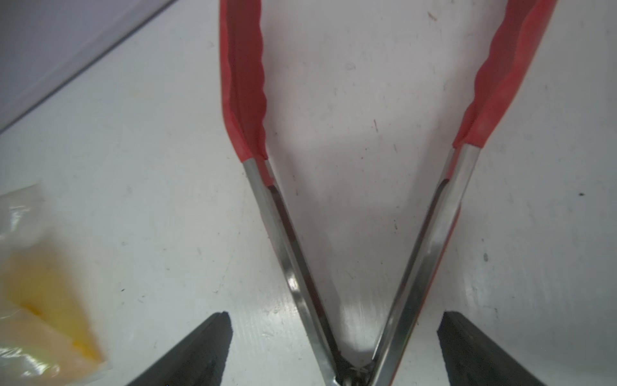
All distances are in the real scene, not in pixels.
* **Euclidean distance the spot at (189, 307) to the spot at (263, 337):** 2 inches
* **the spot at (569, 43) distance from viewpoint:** 4 inches
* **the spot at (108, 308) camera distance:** 6 inches
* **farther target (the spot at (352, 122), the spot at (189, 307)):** The spot at (189, 307)
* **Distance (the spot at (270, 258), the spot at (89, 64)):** 7 inches
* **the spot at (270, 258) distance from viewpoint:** 5 inches
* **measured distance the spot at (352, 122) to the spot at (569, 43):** 4 inches
